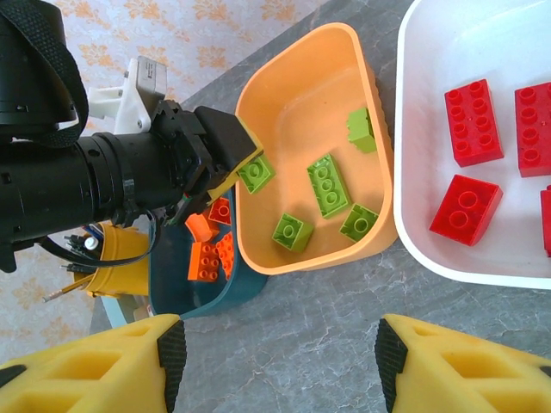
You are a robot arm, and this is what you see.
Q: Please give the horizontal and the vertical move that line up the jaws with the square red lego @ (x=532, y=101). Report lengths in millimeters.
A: 182 millimeters right / 34 millimeters up
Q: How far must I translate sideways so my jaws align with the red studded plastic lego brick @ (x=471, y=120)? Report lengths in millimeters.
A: 153 millimeters right
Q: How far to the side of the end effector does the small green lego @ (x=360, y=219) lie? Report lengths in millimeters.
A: 73 millimeters right
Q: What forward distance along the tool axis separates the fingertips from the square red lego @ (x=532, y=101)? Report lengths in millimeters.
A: about 180 millimeters
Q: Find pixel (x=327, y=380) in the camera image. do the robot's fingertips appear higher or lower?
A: higher
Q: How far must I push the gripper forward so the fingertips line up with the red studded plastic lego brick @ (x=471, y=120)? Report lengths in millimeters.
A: about 200 millimeters
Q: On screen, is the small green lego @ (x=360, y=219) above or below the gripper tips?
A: above
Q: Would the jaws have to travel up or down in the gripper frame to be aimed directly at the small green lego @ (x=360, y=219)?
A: down
